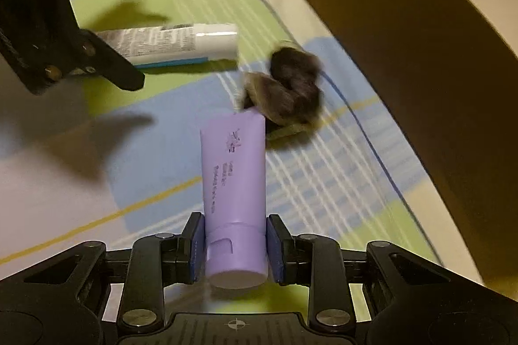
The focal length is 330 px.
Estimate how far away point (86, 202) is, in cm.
17.4
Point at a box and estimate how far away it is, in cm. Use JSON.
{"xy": [436, 58], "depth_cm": 16.9}
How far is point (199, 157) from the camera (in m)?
0.196
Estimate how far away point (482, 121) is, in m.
0.151
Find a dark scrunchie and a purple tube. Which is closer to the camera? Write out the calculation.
Dark scrunchie: at (288, 94), depth ≈ 18.6 cm
Purple tube: at (235, 173), depth ≈ 13.7 cm
Depths: 13.7 < 18.6
Closer to the camera: purple tube
